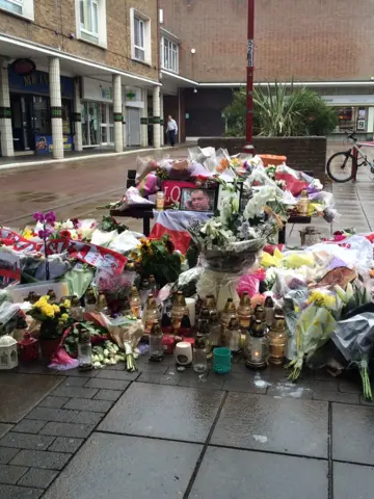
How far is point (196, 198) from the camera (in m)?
5.215
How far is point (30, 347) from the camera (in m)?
3.398
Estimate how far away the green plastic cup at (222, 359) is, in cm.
323.8
